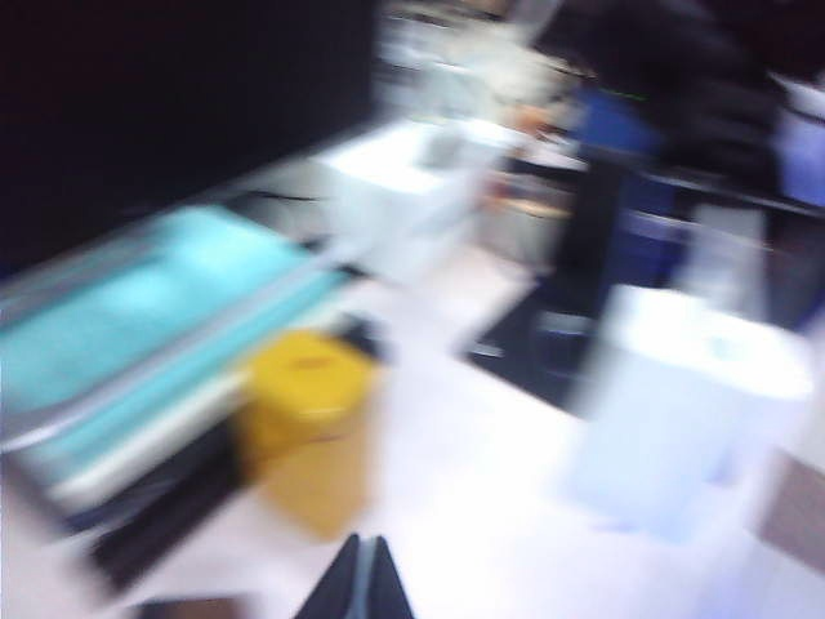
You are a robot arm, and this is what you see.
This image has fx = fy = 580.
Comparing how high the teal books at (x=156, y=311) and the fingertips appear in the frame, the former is higher.
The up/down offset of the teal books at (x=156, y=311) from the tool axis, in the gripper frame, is 146 mm down.
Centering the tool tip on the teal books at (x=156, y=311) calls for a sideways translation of 205 mm to the left.
